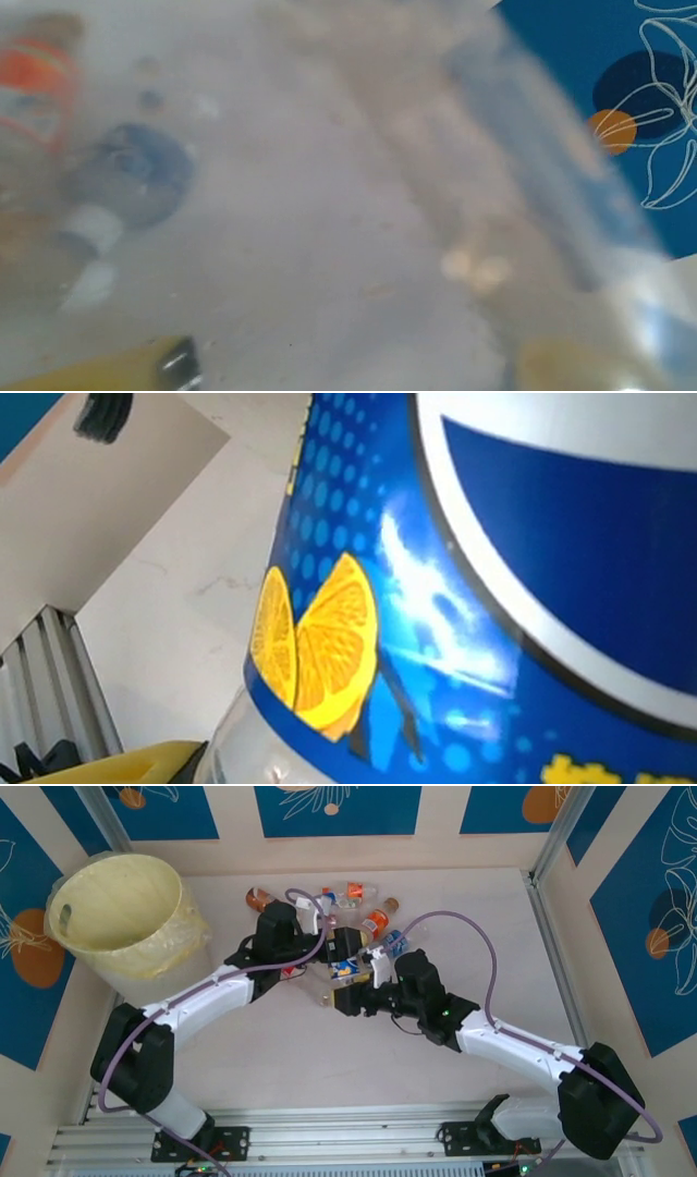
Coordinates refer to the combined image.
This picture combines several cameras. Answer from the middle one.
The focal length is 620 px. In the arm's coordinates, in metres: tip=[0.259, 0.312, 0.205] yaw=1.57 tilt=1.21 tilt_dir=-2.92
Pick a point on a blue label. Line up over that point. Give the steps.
Blue label: at (584, 565)
Going straight down, the gripper lands at: (399, 768)
Offset right in the picture ≈ 0.040 m
Offset up in the picture ≈ -0.001 m
Picture right, in the arm's axes = (cos(yaw), sin(yaw)) = (cos(1.57), sin(1.57)) = (0.001, 1.000)
Picture up, in the arm's axes = (-sin(yaw), cos(yaw)) = (-1.000, 0.001)
Move = offset right × picture right + offset up × picture up = 0.040 × (0.001, 1.000) + (-0.001) × (-1.000, 0.001) = (0.001, 0.040) m
New position = tip + move = (0.259, 0.312) + (0.001, 0.040) = (0.260, 0.352) m
Length of the move = √(0.001² + 0.040²) = 0.040 m
Already lined up (within 0.02 m)? 0.040 ≥ 0.02, so no
